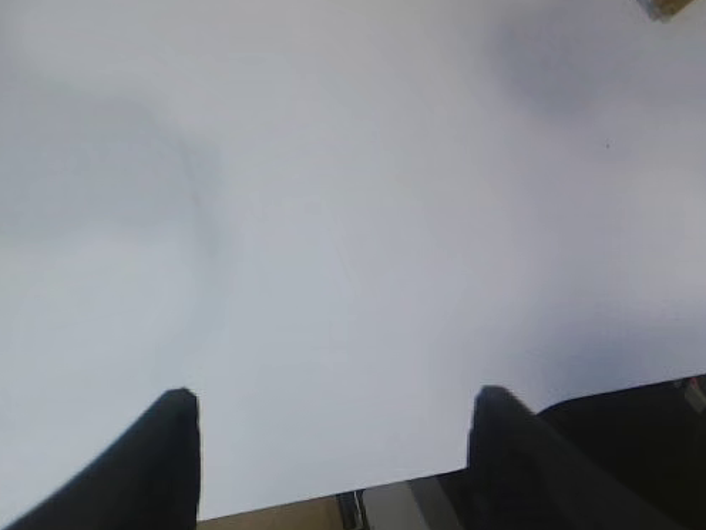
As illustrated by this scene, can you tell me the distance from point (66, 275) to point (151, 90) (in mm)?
97

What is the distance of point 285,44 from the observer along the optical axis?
12.88 inches

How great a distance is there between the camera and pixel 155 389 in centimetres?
33.7

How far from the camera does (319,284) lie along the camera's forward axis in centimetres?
33.9

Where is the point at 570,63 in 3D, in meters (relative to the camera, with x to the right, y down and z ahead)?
(0.103, -0.096, 0.339)

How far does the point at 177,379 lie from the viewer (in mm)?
337

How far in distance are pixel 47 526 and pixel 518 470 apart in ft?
0.194

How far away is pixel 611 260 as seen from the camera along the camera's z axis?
350 millimetres

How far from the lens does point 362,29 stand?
0.330 metres

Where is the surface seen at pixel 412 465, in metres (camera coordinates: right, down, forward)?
(0.029, 0.099, 0.351)

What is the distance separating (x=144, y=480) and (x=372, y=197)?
259 mm

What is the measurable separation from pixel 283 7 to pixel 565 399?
0.234 metres

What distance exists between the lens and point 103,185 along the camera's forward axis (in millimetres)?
326

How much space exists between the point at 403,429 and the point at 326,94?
0.548 ft

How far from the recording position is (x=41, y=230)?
1.067ft

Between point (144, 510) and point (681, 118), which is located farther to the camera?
point (681, 118)

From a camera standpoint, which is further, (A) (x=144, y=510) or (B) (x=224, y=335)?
(B) (x=224, y=335)

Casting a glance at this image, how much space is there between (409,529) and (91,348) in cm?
54.8

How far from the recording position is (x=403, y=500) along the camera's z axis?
32.39 inches

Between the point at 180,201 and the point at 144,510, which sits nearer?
the point at 144,510

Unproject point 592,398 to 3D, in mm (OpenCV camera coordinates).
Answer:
(120, 67, 361)
